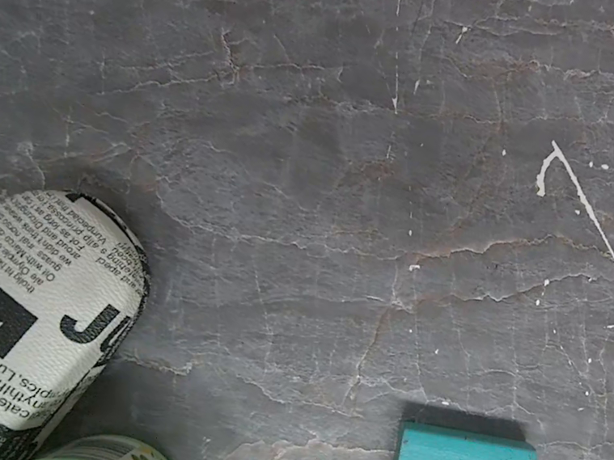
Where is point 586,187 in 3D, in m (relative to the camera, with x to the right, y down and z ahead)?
(0.131, -0.021, 0.236)

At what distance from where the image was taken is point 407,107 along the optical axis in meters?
0.247

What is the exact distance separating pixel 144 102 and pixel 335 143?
77mm

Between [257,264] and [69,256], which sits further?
[257,264]

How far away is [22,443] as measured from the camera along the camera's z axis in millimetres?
217

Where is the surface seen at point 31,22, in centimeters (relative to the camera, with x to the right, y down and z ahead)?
(-10.2, -7.5, 26.2)

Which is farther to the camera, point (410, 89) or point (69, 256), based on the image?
point (410, 89)

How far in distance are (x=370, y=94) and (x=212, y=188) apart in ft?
0.254

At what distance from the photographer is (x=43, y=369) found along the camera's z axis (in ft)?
0.687

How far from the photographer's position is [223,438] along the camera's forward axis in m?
0.239

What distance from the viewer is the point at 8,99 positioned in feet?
0.851

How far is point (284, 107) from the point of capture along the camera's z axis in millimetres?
251

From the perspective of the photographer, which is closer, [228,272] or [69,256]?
[69,256]

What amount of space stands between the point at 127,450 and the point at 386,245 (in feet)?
0.410

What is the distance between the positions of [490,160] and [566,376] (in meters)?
0.102

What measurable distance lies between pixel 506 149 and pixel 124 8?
16.8cm

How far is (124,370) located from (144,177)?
0.074m

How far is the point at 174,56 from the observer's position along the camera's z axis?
257mm

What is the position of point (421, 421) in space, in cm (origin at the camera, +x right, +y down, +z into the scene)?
(5.1, 8.0, 23.2)

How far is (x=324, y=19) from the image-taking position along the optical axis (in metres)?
0.254

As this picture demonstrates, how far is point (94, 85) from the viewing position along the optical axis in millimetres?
258
